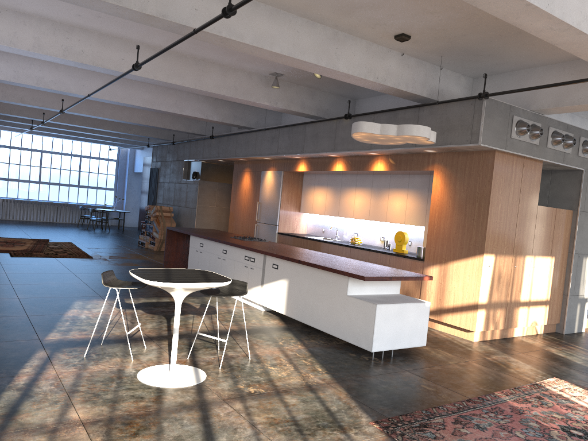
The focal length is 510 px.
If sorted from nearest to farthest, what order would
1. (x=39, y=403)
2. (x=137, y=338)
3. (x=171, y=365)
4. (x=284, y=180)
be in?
(x=39, y=403)
(x=171, y=365)
(x=137, y=338)
(x=284, y=180)

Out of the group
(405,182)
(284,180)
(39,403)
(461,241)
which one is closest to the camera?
(39,403)

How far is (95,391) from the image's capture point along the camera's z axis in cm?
421

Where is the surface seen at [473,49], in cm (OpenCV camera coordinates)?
(209, -241, 674)

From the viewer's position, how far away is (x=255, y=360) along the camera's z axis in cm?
544

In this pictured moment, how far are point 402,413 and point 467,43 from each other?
4698 mm

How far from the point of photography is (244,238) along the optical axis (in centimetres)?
947

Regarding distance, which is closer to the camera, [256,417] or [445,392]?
[256,417]

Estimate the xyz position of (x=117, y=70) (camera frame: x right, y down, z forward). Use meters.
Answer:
(-3.03, -2.46, 7.75)

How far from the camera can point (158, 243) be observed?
14.8 meters

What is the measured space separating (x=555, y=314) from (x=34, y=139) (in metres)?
21.0

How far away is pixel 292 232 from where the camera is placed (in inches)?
466

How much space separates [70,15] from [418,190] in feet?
19.5

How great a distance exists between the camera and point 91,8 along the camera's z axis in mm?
5142

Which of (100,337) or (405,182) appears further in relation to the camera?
(405,182)

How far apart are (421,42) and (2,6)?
18.4 feet

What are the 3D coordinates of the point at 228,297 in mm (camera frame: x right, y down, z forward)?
(-1503, 1138, 8752)

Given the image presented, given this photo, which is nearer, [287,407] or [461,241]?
[287,407]

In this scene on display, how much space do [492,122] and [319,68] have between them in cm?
241

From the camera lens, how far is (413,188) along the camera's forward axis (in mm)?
9005

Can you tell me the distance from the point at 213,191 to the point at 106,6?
961cm

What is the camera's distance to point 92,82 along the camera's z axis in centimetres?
1021

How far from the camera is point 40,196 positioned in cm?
2156
